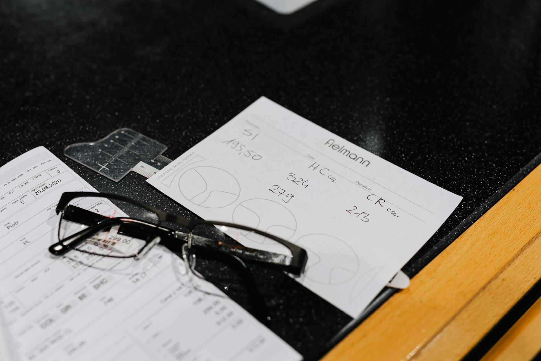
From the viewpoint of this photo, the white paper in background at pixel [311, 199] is 36 centimetres away.
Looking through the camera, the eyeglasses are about 34 centimetres away.
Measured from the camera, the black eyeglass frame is 34 centimetres away.
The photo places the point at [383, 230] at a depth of 35 centimetres.
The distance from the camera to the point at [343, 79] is 46 centimetres.
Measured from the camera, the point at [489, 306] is 33 centimetres away.
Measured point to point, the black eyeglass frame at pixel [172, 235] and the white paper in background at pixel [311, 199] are 8 centimetres apart.
